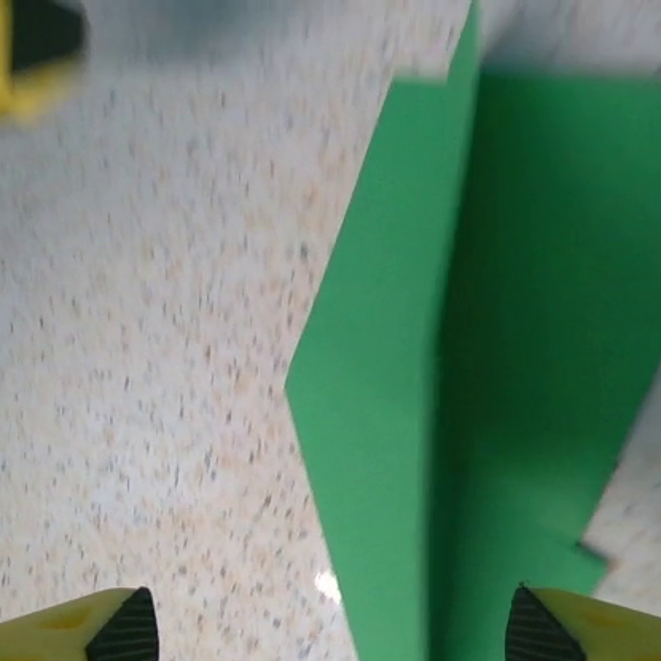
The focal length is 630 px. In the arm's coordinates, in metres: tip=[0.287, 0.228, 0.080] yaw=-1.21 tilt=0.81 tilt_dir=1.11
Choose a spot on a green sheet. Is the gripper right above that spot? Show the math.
Green sheet: pixel (534, 219)
Where the gripper would land: (508, 552)
Error right in the image ~ 0.010 m
Error up in the image ~ 0.082 m
Image right, in the arm's axes = (cos(yaw), sin(yaw)) = (cos(-1.21), sin(-1.21)) = (0.353, -0.936)
Image up, in the arm's axes = (-sin(yaw), cos(yaw)) = (0.936, 0.353)
Move = error right * image right + error up * image up = 0.010 * (0.353, -0.936) + 0.082 * (0.936, 0.353) = (0.080, 0.020) m
New position = tip + move = (0.287, 0.228) + (0.080, 0.020) = (0.367, 0.248) m
Length of the move = sqrt(0.080**2 + 0.020**2) = 0.082 m
Lined up (within 0.02 m)? 0.082 >= 0.02, so no
